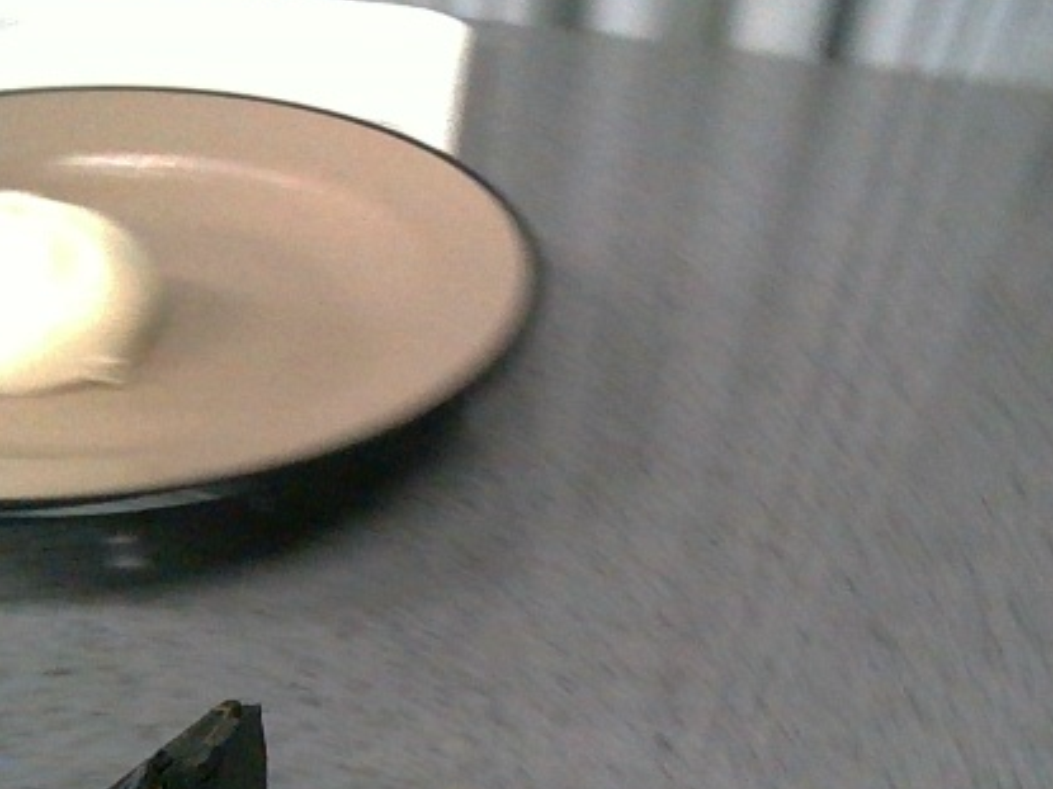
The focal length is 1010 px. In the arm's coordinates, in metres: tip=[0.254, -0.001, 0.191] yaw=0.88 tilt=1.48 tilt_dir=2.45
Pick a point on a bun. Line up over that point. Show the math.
Bun: at (16, 293)
Where the gripper would land: below the image
Offset right in the image ≈ -0.131 m
Offset up in the image ≈ 0.143 m
Image right, in the arm's axes = (cos(yaw), sin(yaw)) = (cos(0.88), sin(0.88)) = (0.637, 0.771)
Image up, in the arm's axes = (-sin(yaw), cos(yaw)) = (-0.771, 0.637)
Move = offset right · image right + offset up · image up = -0.131 · (0.637, 0.771) + 0.143 · (-0.771, 0.637) = (-0.194, -0.010) m
Goal = tip + move = (0.254, -0.001) + (-0.194, -0.010) = (0.060, -0.011) m
Distance to move = √((-0.194)² + (-0.010)²) = 0.194 m
Lined up before the move (within 0.02 m)? 0.194 ≥ 0.02, so no
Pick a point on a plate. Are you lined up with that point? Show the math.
Plate: at (364, 267)
Where the gripper would land: below the image
Offset right in the image ≈ -0.067 m
Offset up in the image ≈ 0.224 m
Image right, in the arm's axes = (cos(yaw), sin(yaw)) = (cos(0.88), sin(0.88)) = (0.637, 0.771)
Image up, in the arm's axes = (-sin(yaw), cos(yaw)) = (-0.771, 0.637)
Move = offset right · image right + offset up · image up = -0.067 · (0.637, 0.771) + 0.224 · (-0.771, 0.637) = (-0.215, 0.091) m
Goal = tip + move = (0.254, -0.001) + (-0.215, 0.091) = (0.039, 0.090) m
Distance to move = √((-0.215)² + 0.091²) = 0.233 m
Lined up (within 0.02 m)? 0.233 ≥ 0.02, so no
